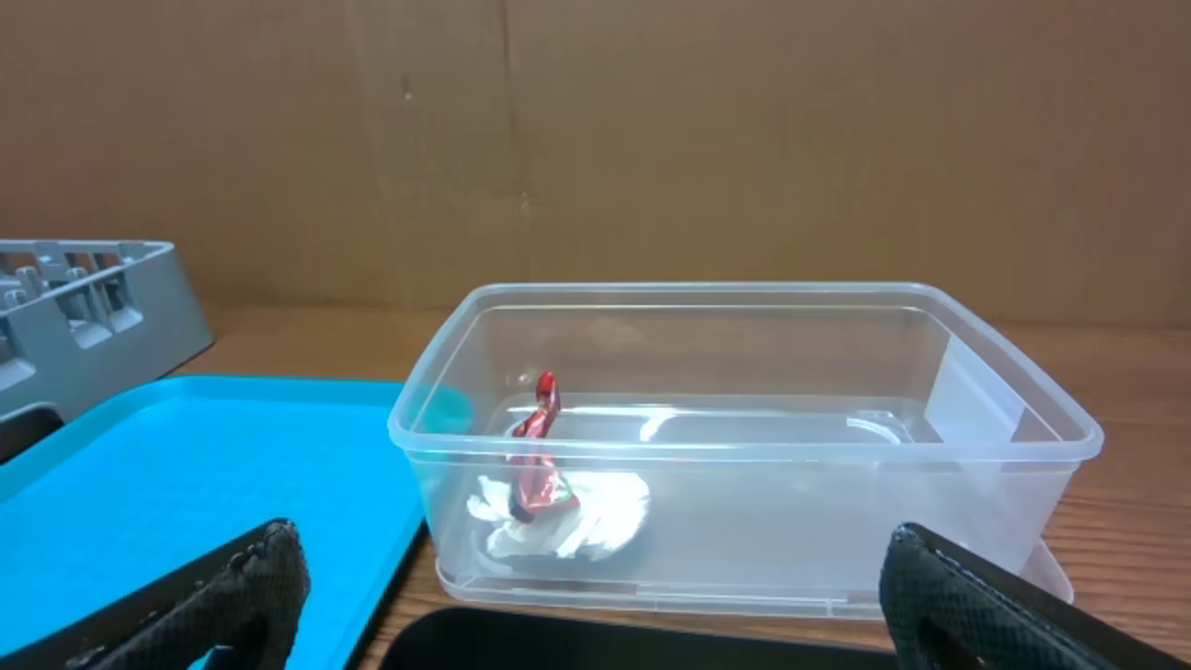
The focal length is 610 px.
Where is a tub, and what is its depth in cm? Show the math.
Pixel: (745, 447)
Edges: (404, 452), (1098, 452)
Size in pixels = 1098 - 404 = 694 px
Real size ≈ 29.0 cm
Distance from the camera = focal length * real size / size in pixels = 610 * 29.0 / 694 = 25.5 cm
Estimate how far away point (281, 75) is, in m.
0.579
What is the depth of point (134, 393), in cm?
48.8
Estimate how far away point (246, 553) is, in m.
0.080
